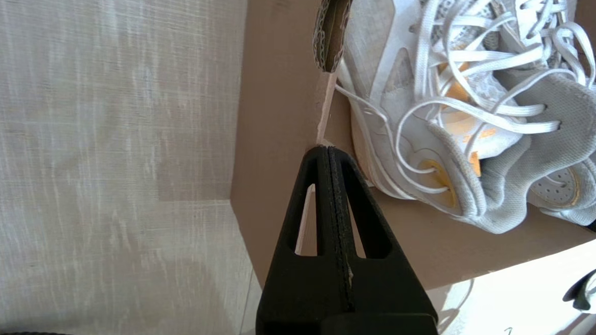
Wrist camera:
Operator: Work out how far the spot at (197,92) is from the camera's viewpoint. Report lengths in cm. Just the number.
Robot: 21.6
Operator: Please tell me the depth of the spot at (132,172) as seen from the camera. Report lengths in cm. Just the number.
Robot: 22.1
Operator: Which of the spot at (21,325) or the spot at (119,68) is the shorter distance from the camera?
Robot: spot at (119,68)
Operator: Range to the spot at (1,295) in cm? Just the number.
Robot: 22.0
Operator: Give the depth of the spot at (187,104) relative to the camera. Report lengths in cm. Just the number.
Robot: 21.7
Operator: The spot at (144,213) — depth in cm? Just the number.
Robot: 23.9
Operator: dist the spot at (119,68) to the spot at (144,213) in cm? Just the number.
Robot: 10.3
